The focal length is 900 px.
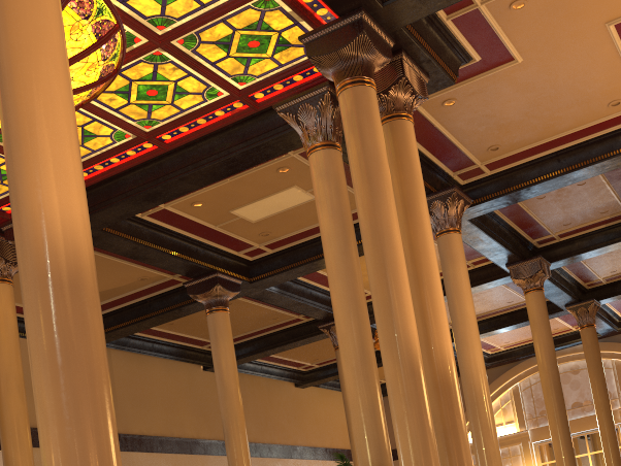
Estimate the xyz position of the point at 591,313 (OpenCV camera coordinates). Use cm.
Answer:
(612, 166, 1927)

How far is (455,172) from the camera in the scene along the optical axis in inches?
505

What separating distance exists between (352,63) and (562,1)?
2.37 m

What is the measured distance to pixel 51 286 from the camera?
437 centimetres

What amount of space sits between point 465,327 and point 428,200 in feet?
6.02

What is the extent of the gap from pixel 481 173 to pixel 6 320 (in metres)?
6.56

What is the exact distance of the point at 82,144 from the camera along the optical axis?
35.2 ft

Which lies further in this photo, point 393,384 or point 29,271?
point 393,384

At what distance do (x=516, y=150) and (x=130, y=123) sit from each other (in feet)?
16.7

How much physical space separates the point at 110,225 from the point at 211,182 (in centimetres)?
160

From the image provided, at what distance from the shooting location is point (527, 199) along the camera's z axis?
1331 centimetres

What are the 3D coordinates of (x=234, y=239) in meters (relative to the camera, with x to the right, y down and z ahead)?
(-1.13, 0.13, 13.96)

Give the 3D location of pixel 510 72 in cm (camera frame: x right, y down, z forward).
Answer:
(221, -176, 1057)

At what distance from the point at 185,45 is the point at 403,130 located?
7.21 feet

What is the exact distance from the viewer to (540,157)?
1273 centimetres

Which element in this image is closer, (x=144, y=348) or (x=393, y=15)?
(x=393, y=15)

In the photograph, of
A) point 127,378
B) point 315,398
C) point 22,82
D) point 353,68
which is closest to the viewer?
point 22,82

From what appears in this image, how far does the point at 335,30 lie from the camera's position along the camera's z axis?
8.70 metres

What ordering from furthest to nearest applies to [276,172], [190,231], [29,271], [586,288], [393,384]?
1. [586,288]
2. [190,231]
3. [276,172]
4. [393,384]
5. [29,271]

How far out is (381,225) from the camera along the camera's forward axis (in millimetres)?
8132

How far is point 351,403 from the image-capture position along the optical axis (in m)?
8.78

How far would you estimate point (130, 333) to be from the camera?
16.5m

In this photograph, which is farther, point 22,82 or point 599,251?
point 599,251
